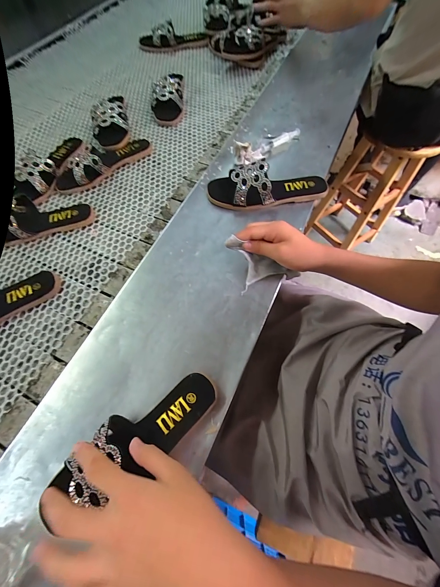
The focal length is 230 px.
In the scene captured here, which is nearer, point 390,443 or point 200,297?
point 390,443

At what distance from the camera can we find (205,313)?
39.0 cm

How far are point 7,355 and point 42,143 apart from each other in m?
0.569

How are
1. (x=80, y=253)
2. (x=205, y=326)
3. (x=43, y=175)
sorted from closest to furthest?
(x=205, y=326), (x=80, y=253), (x=43, y=175)

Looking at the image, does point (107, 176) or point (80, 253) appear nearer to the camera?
point (80, 253)

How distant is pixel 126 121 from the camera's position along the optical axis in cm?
60.1

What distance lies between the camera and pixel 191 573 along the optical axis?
171mm

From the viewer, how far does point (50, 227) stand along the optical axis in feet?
1.583

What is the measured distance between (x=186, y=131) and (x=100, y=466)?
28.65 inches

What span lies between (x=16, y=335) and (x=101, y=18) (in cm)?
131.8

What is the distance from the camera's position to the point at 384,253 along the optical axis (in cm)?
130.6

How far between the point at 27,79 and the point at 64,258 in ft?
2.414

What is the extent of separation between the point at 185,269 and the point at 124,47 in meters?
0.982

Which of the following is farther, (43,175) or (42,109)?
(42,109)

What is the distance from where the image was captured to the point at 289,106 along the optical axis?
596 mm

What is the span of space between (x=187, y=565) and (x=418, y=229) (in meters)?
1.741

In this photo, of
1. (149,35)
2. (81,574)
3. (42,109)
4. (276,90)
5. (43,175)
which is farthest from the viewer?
(149,35)

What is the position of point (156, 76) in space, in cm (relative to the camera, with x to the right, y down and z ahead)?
(-20.6, -70.1, 75.5)

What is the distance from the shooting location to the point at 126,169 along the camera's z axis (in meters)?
0.573

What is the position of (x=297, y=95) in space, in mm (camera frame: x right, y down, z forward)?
(199, -508, 601)

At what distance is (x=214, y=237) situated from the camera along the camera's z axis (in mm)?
456

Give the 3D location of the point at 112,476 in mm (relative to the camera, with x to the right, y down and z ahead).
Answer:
(-99, 169, 216)

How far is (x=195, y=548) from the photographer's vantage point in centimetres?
17.8
